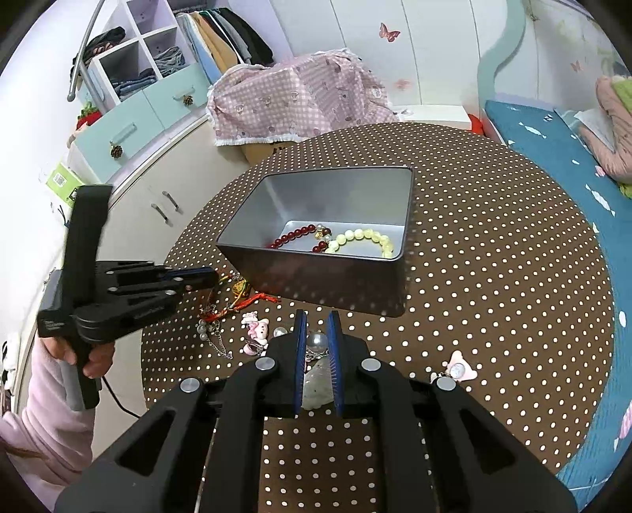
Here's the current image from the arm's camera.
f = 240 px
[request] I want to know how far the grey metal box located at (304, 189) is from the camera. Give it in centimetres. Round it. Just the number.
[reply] 23
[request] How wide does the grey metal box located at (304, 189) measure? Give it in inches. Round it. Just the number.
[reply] 6
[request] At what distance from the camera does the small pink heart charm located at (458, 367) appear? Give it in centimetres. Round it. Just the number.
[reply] 13
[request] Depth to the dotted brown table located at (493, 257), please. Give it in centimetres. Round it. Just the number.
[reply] 17
